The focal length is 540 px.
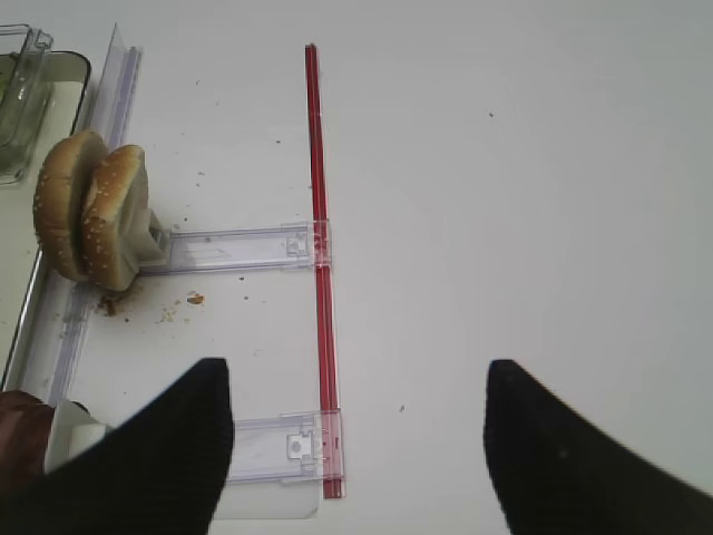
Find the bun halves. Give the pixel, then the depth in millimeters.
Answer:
(87, 206), 268 millimeters

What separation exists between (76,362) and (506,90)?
35.0 cm

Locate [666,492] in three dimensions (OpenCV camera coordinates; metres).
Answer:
(0.039, 0.031, 0.070)

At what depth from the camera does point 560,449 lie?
82 mm

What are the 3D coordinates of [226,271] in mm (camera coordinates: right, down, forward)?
(-81, 13, 333)

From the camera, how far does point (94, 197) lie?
27.0 cm

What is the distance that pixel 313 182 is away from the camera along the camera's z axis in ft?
1.217

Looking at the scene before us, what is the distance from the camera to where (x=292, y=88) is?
41.9 cm

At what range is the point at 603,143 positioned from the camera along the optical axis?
1.308 feet

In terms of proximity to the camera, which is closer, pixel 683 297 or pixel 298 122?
pixel 683 297

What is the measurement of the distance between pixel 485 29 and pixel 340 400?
0.338 metres

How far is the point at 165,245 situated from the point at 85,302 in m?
0.055

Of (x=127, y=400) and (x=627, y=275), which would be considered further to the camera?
(x=627, y=275)

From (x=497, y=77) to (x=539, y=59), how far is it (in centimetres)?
4.4

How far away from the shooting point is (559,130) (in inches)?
15.87

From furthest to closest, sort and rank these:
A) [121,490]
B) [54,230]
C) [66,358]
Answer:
[66,358] > [54,230] > [121,490]

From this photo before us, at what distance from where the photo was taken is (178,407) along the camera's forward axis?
0.093 m

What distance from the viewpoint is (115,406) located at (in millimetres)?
289
